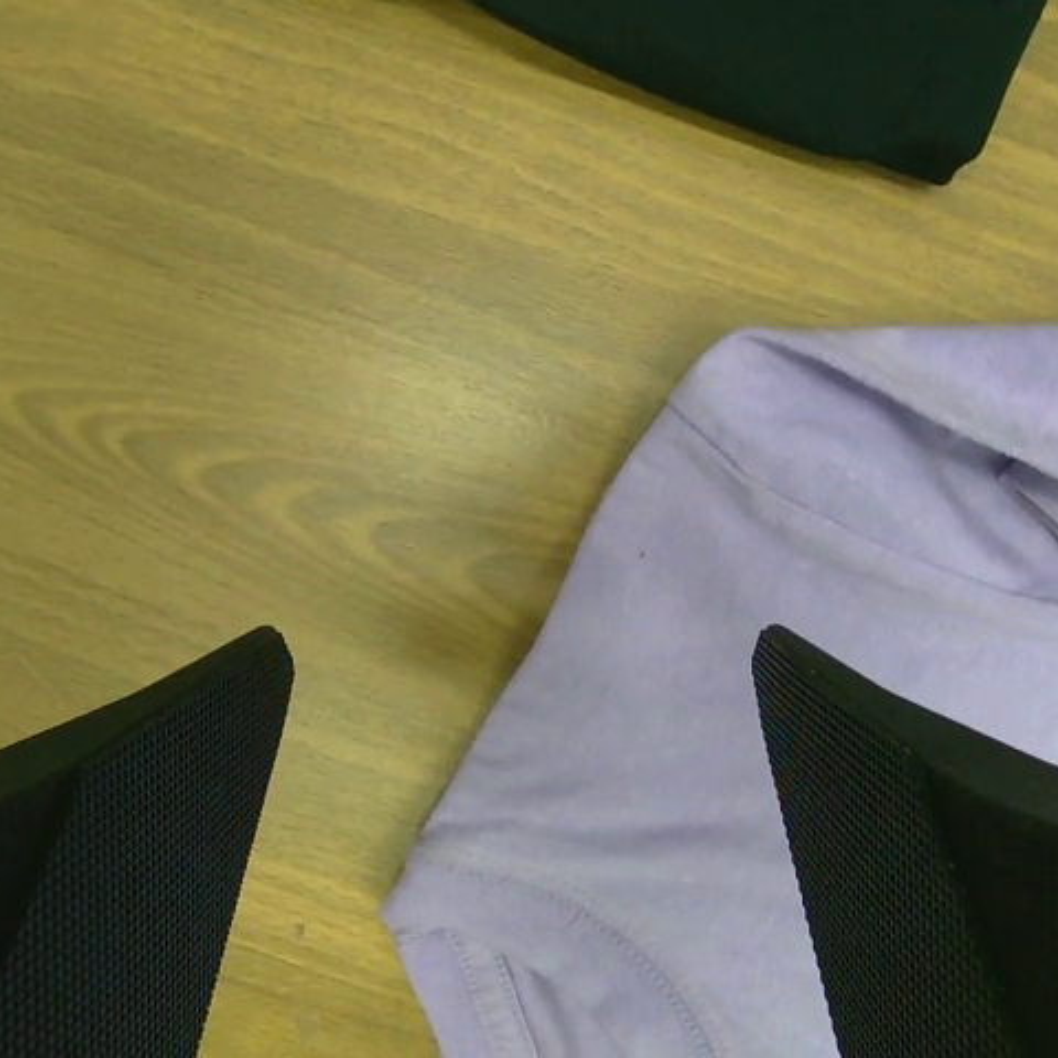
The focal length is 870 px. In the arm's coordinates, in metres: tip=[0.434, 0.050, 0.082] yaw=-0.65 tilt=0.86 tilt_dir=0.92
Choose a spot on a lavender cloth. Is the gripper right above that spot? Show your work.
Lavender cloth: at (999, 516)
Going straight down, the gripper lands at: (529, 597)
Error right in the image ≈ 0.118 m
Error up in the image ≈ 0.020 m
Image right, in the arm's axes = (cos(yaw), sin(yaw)) = (cos(-0.65), sin(-0.65)) = (0.796, -0.605)
Image up, in the arm's axes = (-sin(yaw), cos(yaw)) = (0.605, 0.796)
Move = error right × image right + error up × image up = 0.118 × (0.796, -0.605) + 0.020 × (0.605, 0.796) = (0.106, -0.055) m
New position = tip + move = (0.434, 0.050) + (0.106, -0.055) = (0.540, -0.005) m
Distance to move = √(0.106² + (-0.055)²) = 0.119 m
Lined up (within 0.02 m)? 0.119 ≥ 0.02, so no
